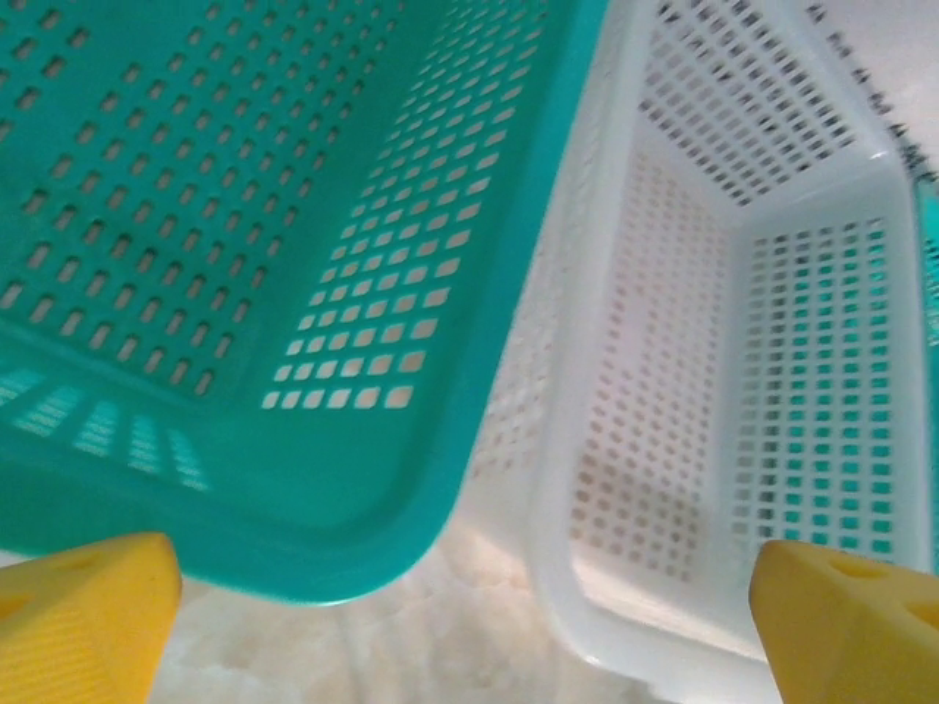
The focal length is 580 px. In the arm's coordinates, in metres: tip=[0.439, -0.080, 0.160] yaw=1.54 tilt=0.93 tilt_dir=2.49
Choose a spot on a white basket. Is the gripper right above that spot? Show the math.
White basket: pixel (709, 395)
Going straight down, the gripper lands at: (357, 552)
Gap right in the picture: about 0.294 m
Gap up in the picture: about 0.081 m
Picture right, in the arm's axes = (cos(yaw), sin(yaw)) = (cos(1.54), sin(1.54)) = (0.031, 1.000)
Picture up, in the arm's axes = (-sin(yaw), cos(yaw)) = (-1.000, 0.031)
Move = gap right * picture right + gap up * picture up = 0.294 * (0.031, 1.000) + 0.081 * (-1.000, 0.031) = (-0.072, 0.297) m
Goal = tip + move = (0.439, -0.080) + (-0.072, 0.297) = (0.367, 0.217) m
Length of the move = sqrt((-0.072)^2 + 0.297^2) = 0.306 m
Lined up (within 0.02 m)? 0.306 >= 0.02, so no
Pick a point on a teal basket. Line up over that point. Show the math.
Teal basket: pixel (272, 206)
Going straight down, the gripper lands at: (357, 552)
Gap right in the picture: about 0.005 m (measured in the arm's xy plane; from this camera angle, the point appears left of the landing spot)
Gap up in the picture: about 0.126 m
Picture right, in the arm's axes = (cos(yaw), sin(yaw)) = (cos(1.54), sin(1.54)) = (0.031, 1.000)
Picture up, in the arm's axes = (-sin(yaw), cos(yaw)) = (-1.000, 0.031)
Move = gap right * picture right + gap up * picture up = 0.005 * (0.031, 1.000) + 0.126 * (-1.000, 0.031) = (-0.126, 0.009) m
Goal = tip + move = (0.439, -0.080) + (-0.126, 0.009) = (0.313, -0.071) m
Length of the move = sqrt((-0.126)^2 + 0.009^2) = 0.126 m
Lined up before moving (within 0.02 m)? 0.126 >= 0.02, so no
